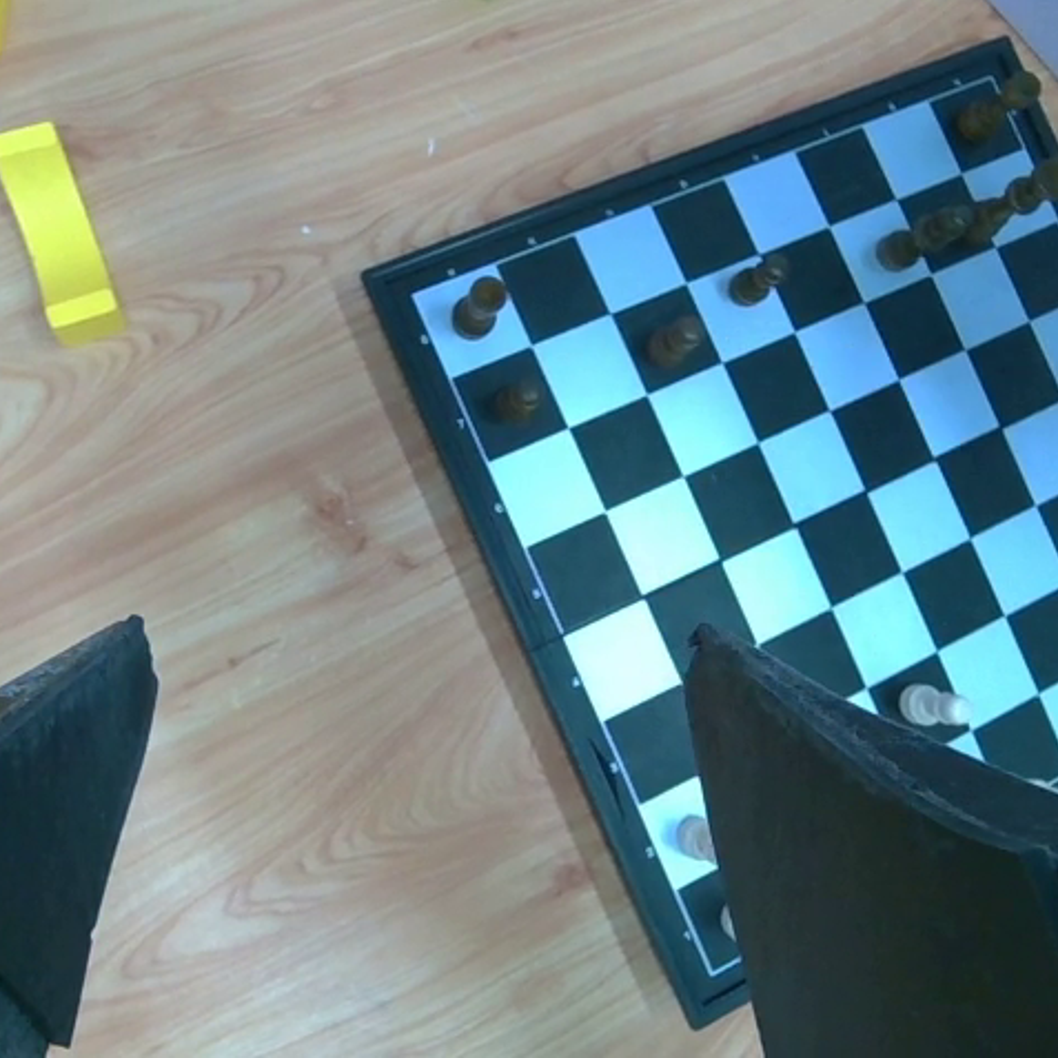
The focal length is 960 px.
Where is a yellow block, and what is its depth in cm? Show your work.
Position in the image: (27, 149)
Edges: (19, 129), (93, 338)
Size in pixels = √((93 − 19)² + (338 − 129)²) = 222 px
Physical size ≈ 8.0 cm
Distance from the camera = focal length × physical size ÷ size in pixels = 960 × 8.0 ÷ 222 = 34.6 cm
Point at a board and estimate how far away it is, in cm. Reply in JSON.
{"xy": [890, 491], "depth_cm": 39.4}
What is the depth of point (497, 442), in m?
0.37
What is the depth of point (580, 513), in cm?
37.3
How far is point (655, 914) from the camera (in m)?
0.36
